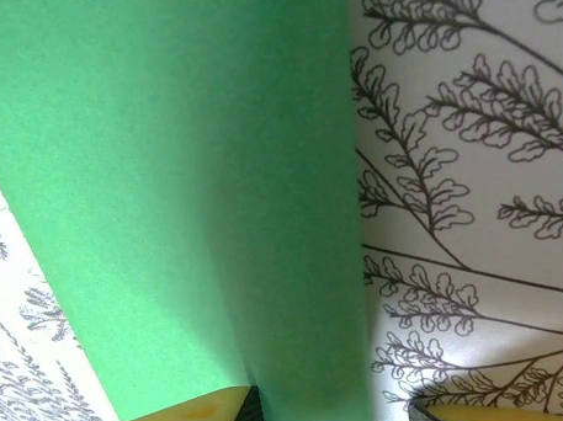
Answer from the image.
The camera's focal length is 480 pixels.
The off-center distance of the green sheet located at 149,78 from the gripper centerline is 30 mm to the left.
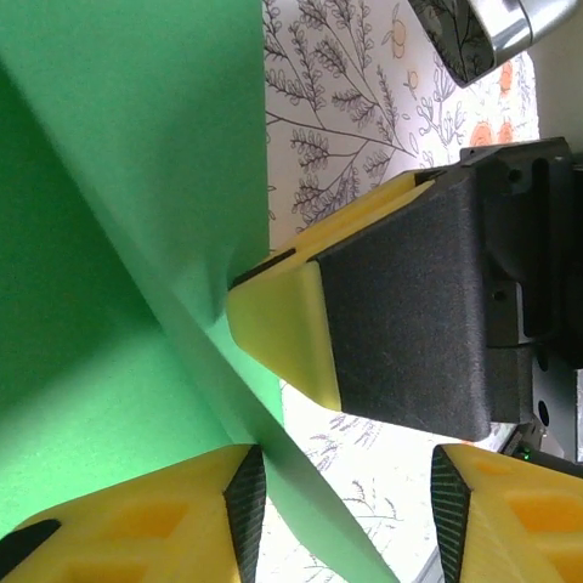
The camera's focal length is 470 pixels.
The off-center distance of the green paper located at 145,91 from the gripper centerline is 46 mm to the left.
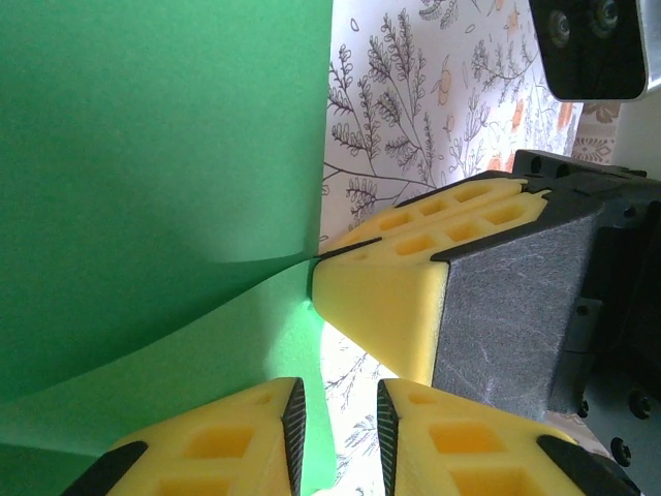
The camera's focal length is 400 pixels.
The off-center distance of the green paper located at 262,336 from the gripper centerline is 21 mm to the left.
